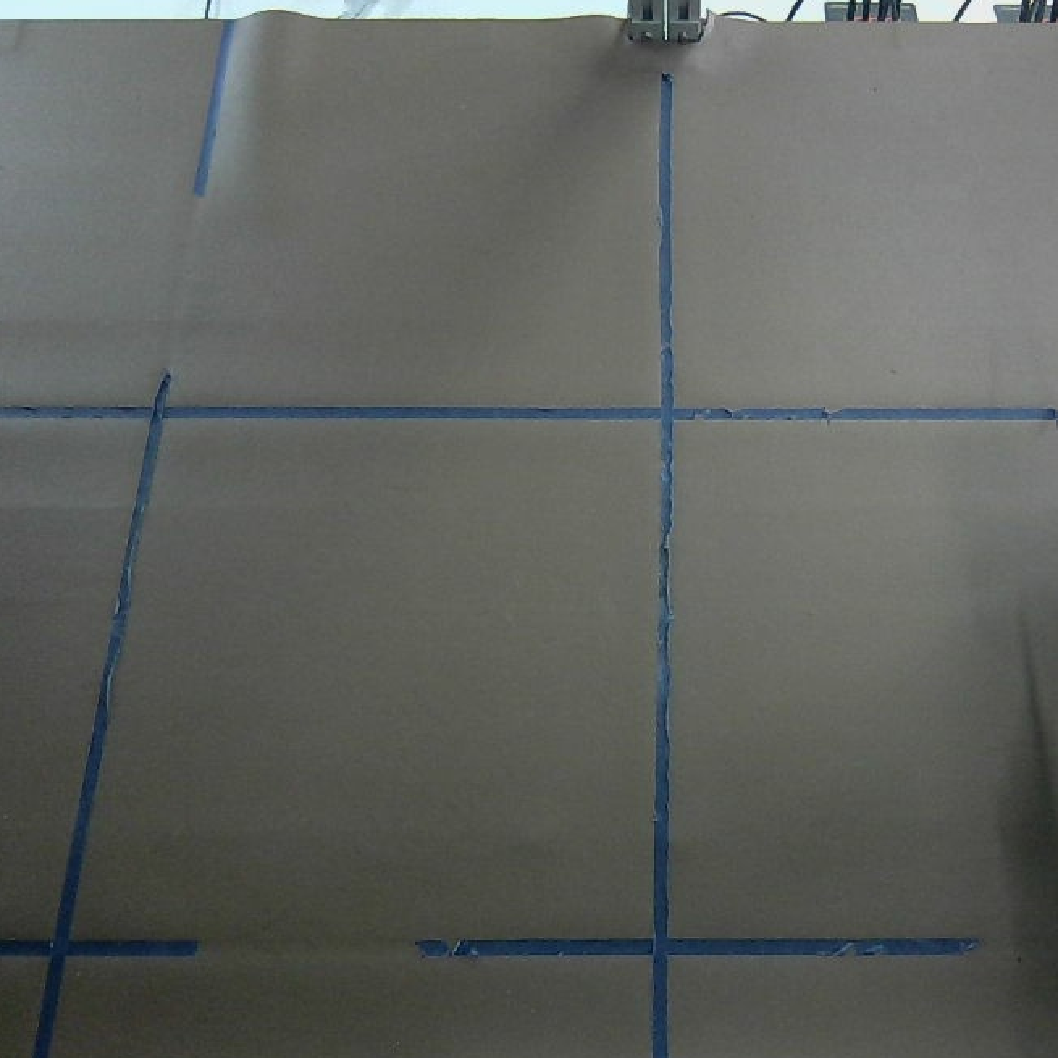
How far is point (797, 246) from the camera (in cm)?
95.5
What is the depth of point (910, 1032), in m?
0.74
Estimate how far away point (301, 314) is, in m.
0.93
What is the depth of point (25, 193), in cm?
97.3
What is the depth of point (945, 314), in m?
0.93
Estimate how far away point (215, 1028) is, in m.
0.73
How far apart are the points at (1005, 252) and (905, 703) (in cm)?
40.1
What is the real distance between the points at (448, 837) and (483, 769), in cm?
5.1
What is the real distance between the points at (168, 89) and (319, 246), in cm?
23.1
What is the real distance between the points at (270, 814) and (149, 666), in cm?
14.7
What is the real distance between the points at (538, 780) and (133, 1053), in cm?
30.8
